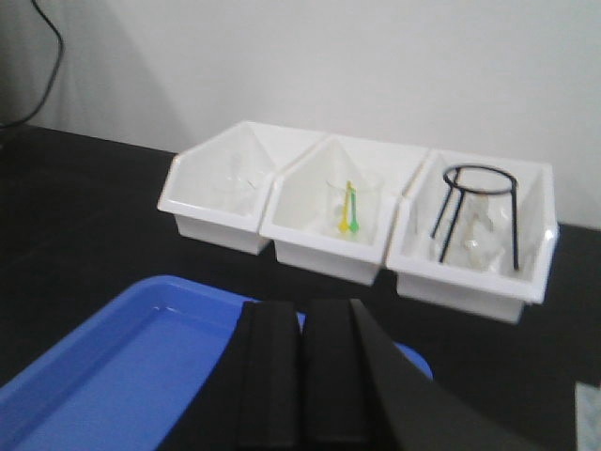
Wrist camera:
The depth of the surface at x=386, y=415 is 7.0 centimetres.
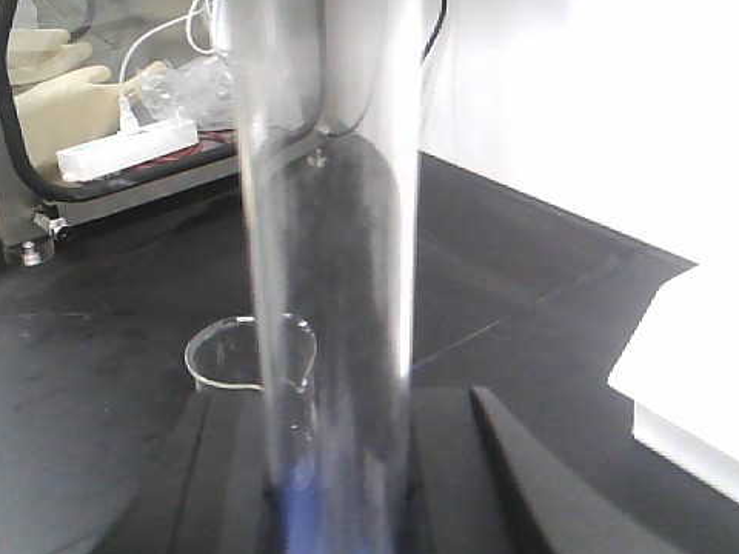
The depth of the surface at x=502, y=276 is 79.3 centimetres.
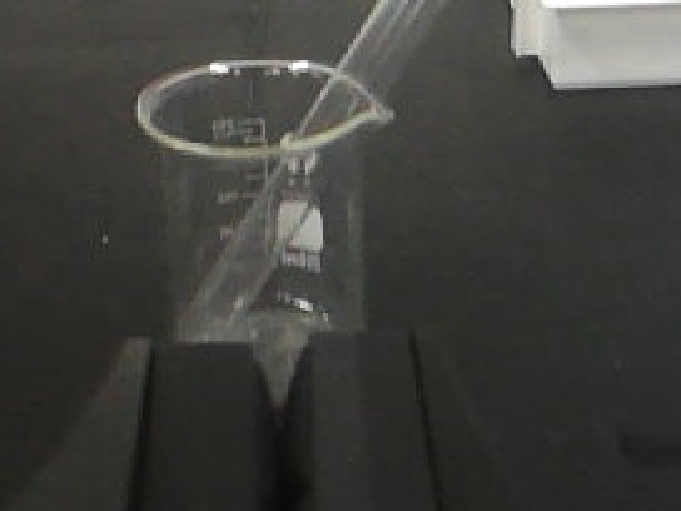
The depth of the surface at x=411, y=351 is 11.1 centimetres.
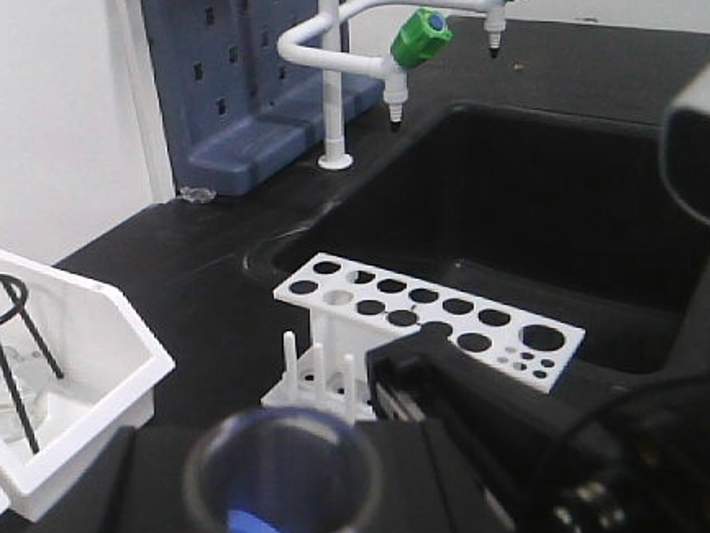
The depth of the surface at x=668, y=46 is 134.8 centimetres.
